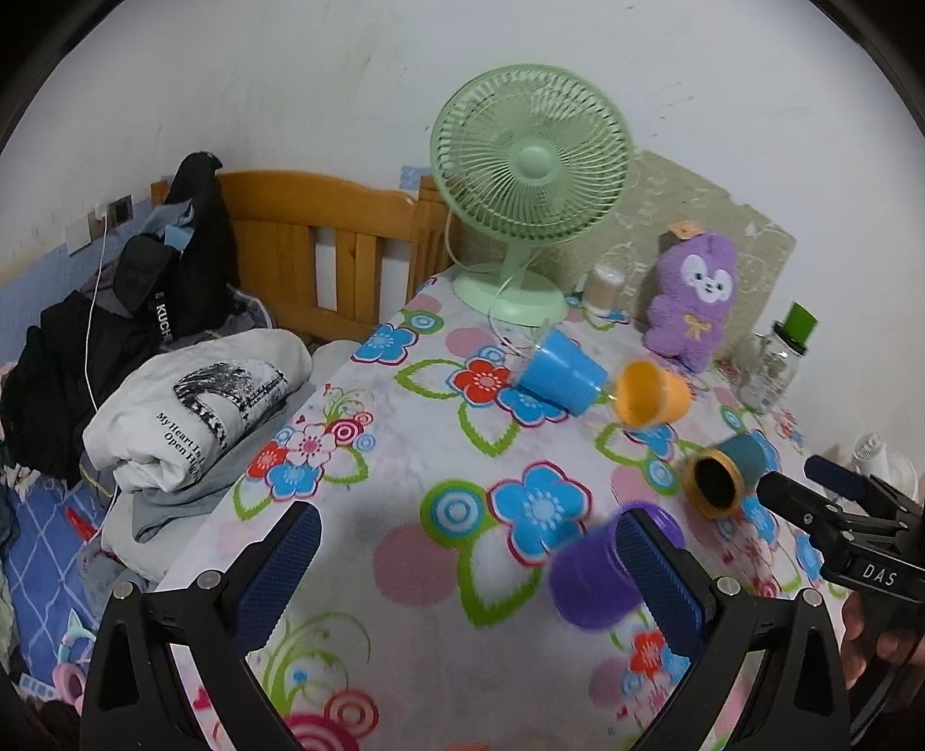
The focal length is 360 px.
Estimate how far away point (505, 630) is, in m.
0.19
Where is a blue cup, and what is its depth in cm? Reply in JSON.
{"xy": [560, 374], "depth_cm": 31.8}
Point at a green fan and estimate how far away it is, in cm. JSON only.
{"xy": [531, 149], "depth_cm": 27.6}
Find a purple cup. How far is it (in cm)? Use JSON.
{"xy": [592, 587], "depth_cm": 17.1}
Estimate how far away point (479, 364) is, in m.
0.38
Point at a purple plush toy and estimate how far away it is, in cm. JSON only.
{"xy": [688, 313], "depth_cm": 43.1}
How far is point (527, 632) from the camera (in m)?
0.19
